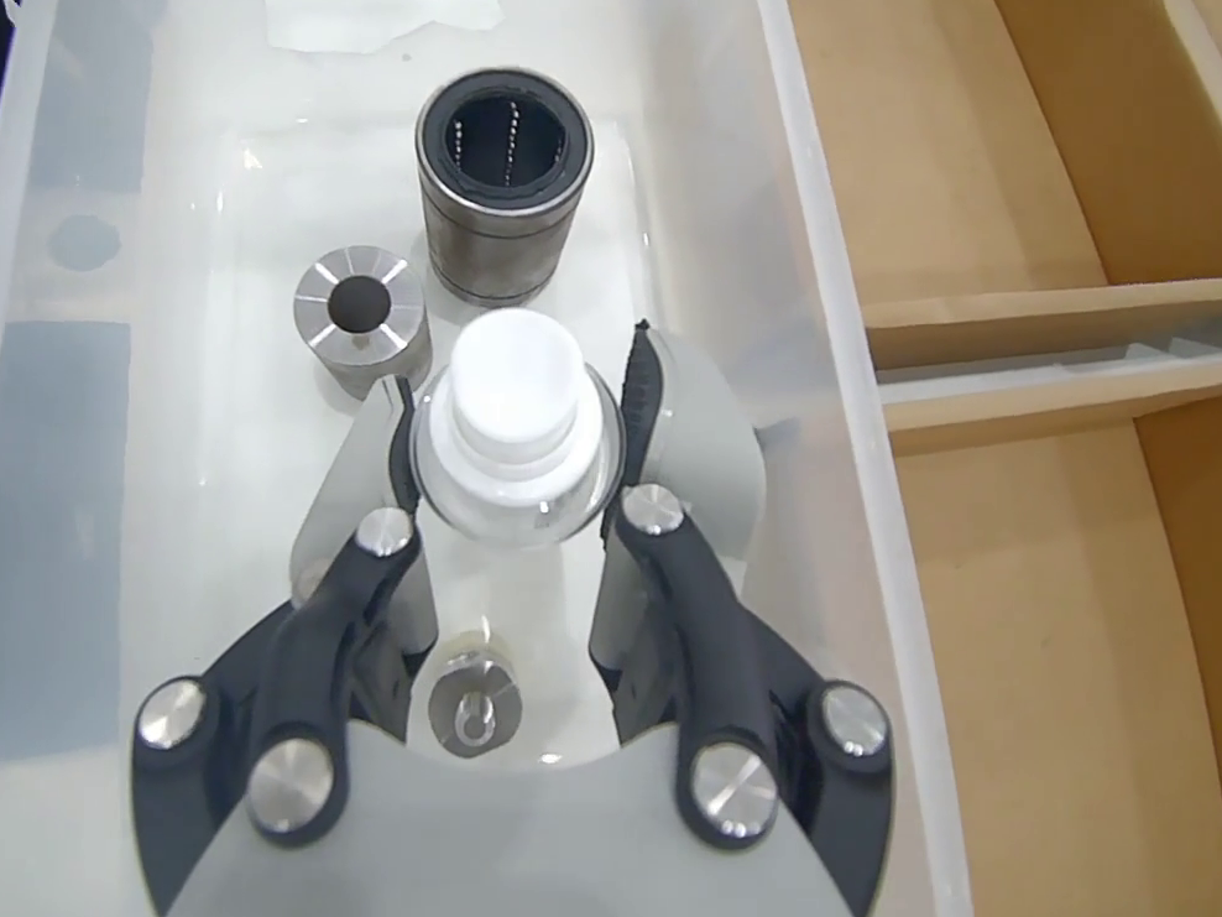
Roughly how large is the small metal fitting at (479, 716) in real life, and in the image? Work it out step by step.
True size ≈ 2.5 cm
Opposite edges: (451, 658), (495, 748)
Size in pixels = sqrt((495 - 451)^2 + (748 - 658)^2) = 100 px
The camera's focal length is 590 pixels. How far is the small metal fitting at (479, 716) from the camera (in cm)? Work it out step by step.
Depth = focal length * true size / size in pixels = 590 * 2.5 / 100 = 14.8 cm
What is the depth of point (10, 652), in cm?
11.6
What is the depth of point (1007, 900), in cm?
18.9
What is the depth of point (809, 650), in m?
0.145
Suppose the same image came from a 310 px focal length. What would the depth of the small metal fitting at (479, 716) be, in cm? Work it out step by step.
Depth = focal length * true size / size in pixels = 310 * 2.5 / 100 = 7.8 cm
